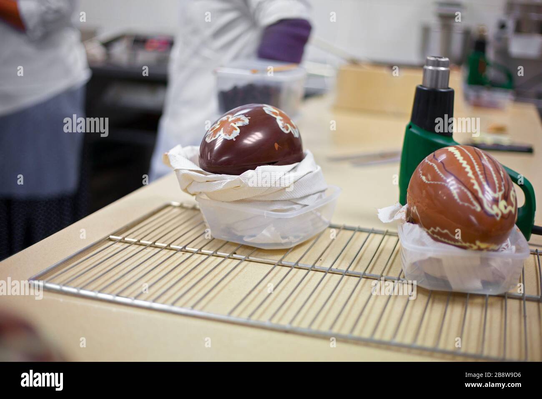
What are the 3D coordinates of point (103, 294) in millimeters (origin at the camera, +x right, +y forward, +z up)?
(-195, 623, -110)

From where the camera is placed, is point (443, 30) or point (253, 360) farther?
point (443, 30)

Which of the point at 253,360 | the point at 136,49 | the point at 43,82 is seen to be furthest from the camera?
the point at 136,49

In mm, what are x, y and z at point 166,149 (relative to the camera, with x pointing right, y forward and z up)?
(-304, 1564, 147)

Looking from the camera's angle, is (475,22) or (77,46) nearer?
(77,46)

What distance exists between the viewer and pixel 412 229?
68 centimetres

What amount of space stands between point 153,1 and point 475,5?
1518mm

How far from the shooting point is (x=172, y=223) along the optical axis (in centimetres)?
86

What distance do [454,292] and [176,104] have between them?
1.10 meters

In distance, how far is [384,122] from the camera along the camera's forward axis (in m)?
1.65

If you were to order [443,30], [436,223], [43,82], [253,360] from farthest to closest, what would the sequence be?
[443,30], [43,82], [436,223], [253,360]

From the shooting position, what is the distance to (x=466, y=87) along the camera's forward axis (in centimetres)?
190

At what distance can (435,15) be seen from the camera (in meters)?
2.17

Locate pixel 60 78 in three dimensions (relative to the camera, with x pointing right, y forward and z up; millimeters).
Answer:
(-668, 1697, 384)

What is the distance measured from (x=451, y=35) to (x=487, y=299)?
64.2 inches

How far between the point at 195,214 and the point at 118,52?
1.78 m

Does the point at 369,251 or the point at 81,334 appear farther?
the point at 369,251

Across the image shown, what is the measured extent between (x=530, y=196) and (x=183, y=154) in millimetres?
509

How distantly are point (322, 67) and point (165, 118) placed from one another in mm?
963

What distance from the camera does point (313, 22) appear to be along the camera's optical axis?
248cm

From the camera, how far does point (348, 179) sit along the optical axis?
1.12 meters

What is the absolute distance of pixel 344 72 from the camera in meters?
1.75

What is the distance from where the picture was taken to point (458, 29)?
2031 millimetres
